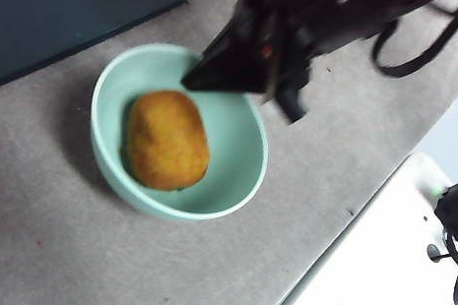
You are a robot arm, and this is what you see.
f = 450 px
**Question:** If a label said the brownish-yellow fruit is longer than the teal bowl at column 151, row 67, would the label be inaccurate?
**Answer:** yes

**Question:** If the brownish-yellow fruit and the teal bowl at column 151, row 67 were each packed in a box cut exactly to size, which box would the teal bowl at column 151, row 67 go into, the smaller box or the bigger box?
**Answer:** the bigger box

